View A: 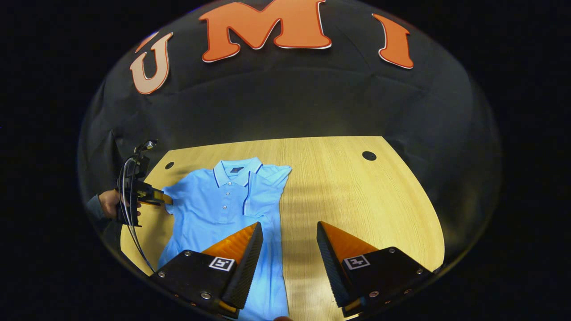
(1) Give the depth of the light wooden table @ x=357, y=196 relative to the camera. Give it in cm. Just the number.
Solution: 31.6
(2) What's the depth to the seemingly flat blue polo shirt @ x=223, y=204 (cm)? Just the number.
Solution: 32.6
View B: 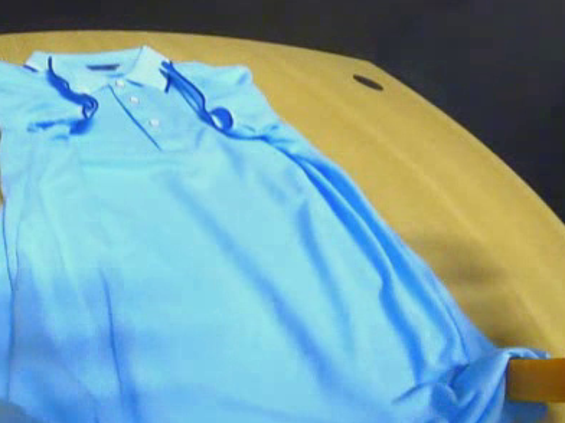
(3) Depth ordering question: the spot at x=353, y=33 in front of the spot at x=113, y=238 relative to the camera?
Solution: No.
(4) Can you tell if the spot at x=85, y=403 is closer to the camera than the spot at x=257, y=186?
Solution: Yes.
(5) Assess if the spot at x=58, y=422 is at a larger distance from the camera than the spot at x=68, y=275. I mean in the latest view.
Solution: No.
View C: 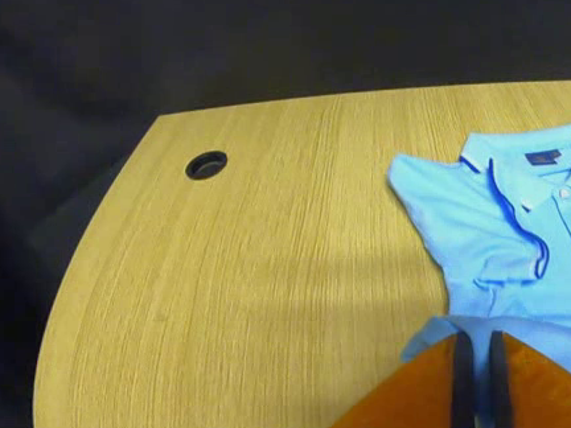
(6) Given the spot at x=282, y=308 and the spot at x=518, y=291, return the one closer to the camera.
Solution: spot at x=518, y=291
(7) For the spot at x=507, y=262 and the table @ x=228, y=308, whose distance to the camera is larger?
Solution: table @ x=228, y=308
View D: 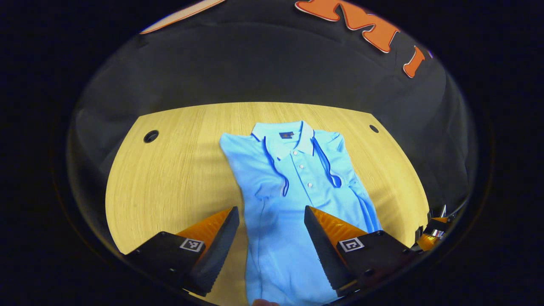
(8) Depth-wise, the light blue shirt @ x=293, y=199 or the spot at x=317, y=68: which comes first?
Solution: light blue shirt @ x=293, y=199
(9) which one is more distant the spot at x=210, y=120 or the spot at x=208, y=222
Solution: spot at x=210, y=120
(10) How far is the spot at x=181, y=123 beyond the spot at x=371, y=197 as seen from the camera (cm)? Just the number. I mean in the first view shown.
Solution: 15.0
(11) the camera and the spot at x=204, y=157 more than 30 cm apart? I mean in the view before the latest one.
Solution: Yes.
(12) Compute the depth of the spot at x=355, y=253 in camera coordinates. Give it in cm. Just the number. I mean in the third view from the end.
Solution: 34.0
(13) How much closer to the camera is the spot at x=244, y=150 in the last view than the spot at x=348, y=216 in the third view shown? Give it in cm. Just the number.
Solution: 12.4
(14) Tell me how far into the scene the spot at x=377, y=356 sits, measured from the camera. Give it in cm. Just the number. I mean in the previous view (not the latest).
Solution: 29.4
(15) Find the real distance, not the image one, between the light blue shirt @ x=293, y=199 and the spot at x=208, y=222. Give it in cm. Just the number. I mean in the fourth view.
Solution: 17.2
